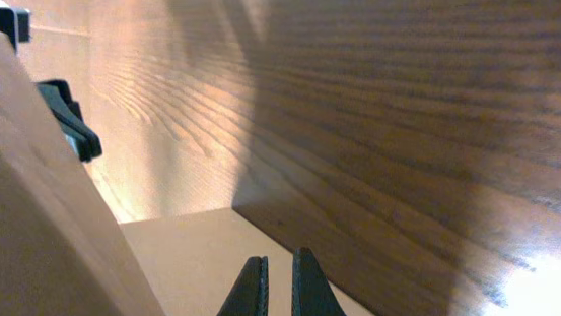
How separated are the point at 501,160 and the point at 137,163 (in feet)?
1.66

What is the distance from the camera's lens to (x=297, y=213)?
0.741ft

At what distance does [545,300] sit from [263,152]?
0.18 metres

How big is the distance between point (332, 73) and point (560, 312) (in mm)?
145

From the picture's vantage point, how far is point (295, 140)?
0.22 m

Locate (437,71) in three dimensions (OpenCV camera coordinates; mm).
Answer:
(69, -38, 146)

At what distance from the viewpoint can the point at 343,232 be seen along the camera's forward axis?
19.5 cm

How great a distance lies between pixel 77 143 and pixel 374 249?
19.7 cm

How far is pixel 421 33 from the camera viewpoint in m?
0.15

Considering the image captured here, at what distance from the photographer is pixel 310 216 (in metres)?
0.22

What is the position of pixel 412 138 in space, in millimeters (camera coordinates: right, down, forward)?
(62, -9, 158)

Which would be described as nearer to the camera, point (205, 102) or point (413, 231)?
point (413, 231)

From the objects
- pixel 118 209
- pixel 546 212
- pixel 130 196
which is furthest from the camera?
pixel 118 209

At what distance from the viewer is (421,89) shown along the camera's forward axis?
6.02 inches

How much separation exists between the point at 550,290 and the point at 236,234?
0.19m

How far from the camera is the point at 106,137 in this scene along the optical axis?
28.09 inches

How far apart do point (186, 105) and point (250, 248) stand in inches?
7.65

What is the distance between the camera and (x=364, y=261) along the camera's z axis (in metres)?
0.18

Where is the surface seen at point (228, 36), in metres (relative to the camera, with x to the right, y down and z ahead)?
(-0.044, -0.104, 0.280)

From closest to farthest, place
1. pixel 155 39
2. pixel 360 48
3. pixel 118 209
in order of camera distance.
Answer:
pixel 360 48 → pixel 155 39 → pixel 118 209

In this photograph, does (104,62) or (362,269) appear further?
(104,62)

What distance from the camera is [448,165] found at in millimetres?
146
